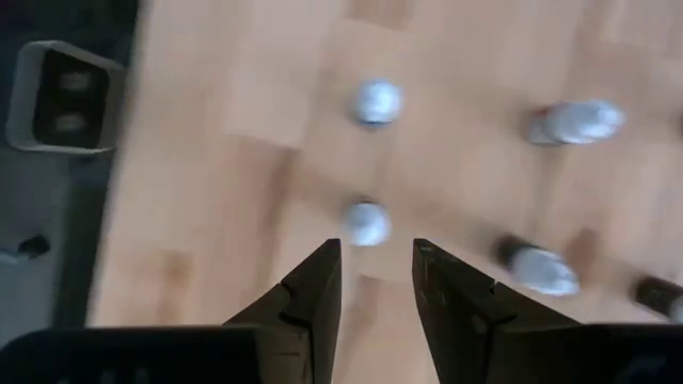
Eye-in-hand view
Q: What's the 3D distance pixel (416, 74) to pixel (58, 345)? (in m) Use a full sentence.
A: The actual distance between pixel (416, 74) and pixel (58, 345) is close to 0.170m.
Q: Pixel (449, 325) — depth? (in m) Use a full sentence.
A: The estimated depth of pixel (449, 325) from the camera is 0.075m.
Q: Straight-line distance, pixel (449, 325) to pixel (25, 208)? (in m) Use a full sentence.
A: The estimated distance from pixel (25, 208) to pixel (449, 325) is 0.223m.
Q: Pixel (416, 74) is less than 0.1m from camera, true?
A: No.
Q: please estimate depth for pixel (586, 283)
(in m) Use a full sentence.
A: The depth of pixel (586, 283) is 0.181m.
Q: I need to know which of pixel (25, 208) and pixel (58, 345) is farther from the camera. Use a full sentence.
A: Given pixel (25, 208) and pixel (58, 345), the farther one from the lens is pixel (25, 208).
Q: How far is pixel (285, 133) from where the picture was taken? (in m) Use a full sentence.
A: The estimated depth of pixel (285, 133) from the camera is 0.178m.
